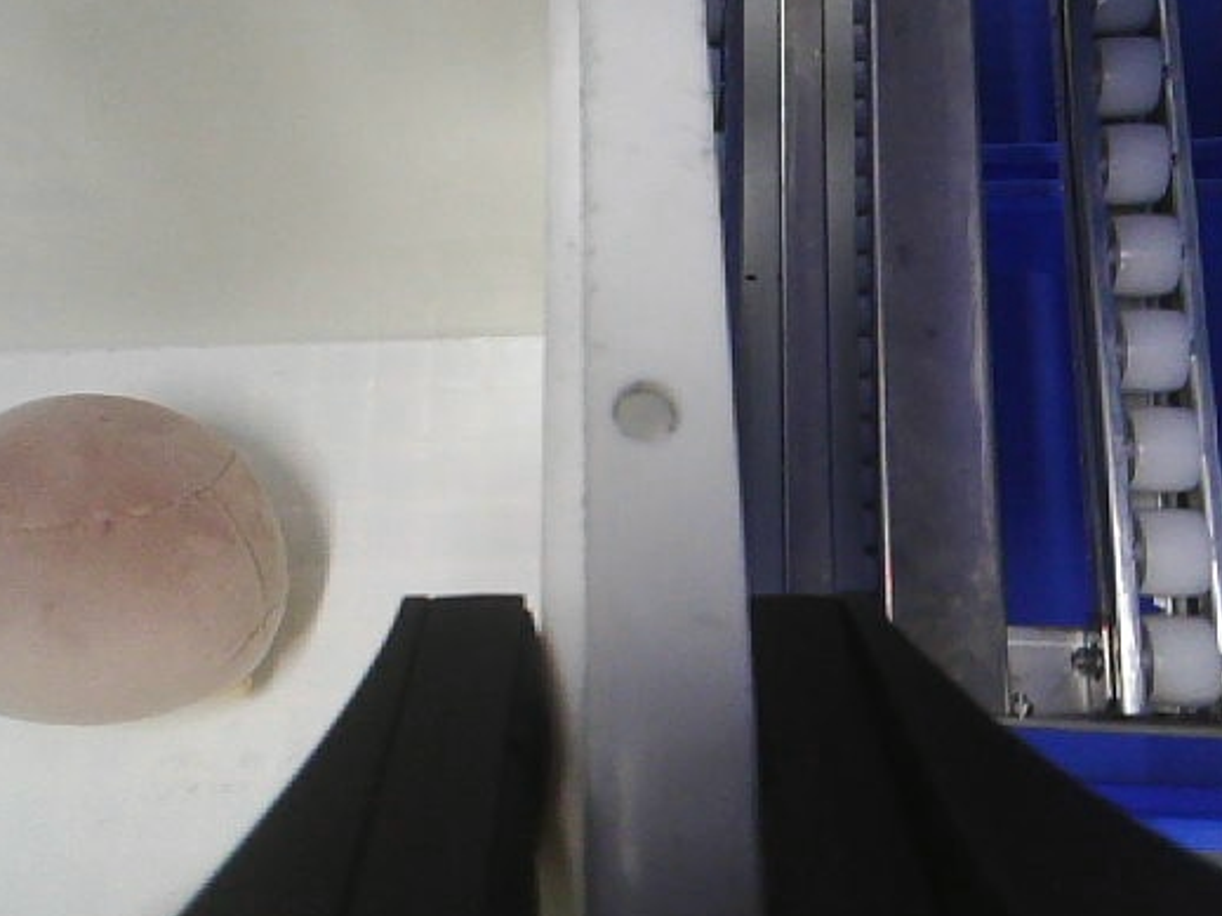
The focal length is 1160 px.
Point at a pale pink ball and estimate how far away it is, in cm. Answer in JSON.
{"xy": [90, 547], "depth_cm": 25.9}
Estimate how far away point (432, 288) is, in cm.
32.7
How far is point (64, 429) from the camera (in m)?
0.278
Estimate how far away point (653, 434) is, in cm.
9.4
